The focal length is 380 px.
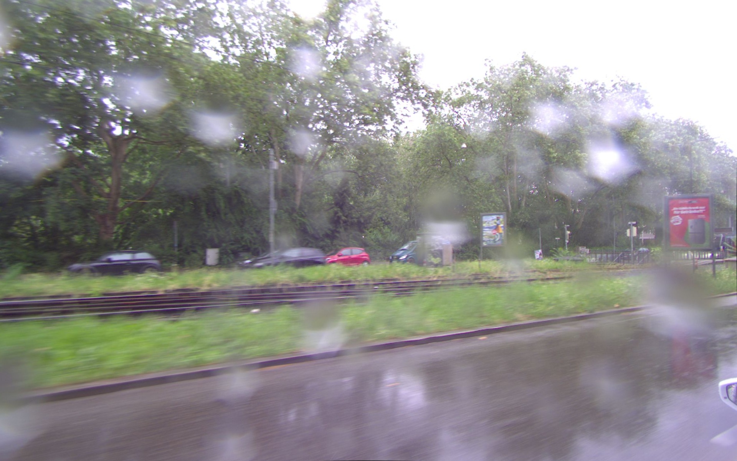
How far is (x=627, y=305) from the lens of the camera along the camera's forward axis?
28.3 feet

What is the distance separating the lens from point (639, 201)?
5039cm

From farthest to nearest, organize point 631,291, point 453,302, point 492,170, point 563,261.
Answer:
1. point 492,170
2. point 563,261
3. point 631,291
4. point 453,302

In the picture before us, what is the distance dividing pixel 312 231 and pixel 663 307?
24.3 m

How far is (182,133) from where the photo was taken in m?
17.4

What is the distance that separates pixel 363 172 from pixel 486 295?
22.9m

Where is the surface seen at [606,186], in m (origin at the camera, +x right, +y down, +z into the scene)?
(32.75, -6.27, 52.69)

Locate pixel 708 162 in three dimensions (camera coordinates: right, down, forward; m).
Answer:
(49.93, -10.09, 55.91)

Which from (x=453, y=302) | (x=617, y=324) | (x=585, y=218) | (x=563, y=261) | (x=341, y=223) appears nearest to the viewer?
(x=453, y=302)

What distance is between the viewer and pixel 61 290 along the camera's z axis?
10.6 meters

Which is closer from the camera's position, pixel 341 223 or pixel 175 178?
pixel 175 178

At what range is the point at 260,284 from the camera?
12365 millimetres

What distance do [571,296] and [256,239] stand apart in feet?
74.3

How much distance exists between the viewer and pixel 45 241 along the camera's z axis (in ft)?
68.7

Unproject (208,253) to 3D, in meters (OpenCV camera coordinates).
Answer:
(-11.11, 1.32, 25.78)

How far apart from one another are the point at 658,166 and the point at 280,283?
1728 inches

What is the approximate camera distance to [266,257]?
629 inches

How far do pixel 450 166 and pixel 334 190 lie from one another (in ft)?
44.9

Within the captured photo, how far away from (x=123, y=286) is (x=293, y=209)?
17614mm

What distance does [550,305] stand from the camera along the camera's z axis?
768 cm

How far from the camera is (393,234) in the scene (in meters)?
54.2

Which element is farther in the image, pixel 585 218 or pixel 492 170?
pixel 585 218

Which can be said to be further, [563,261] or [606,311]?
[563,261]
